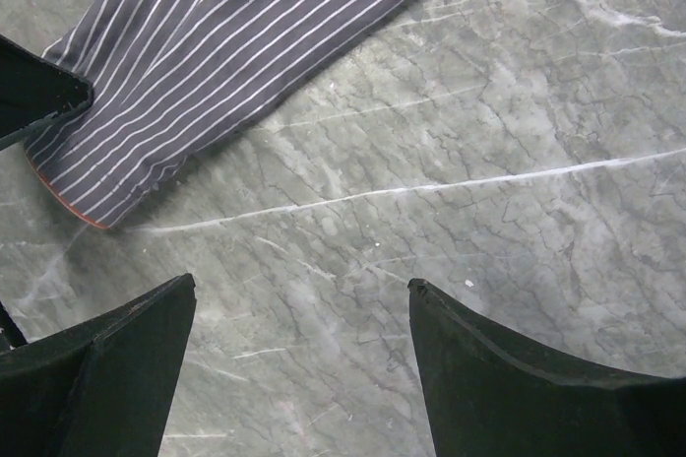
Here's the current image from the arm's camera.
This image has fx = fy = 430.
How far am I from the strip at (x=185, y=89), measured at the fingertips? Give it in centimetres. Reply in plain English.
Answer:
Around 11 cm to the strip at (x=185, y=89).
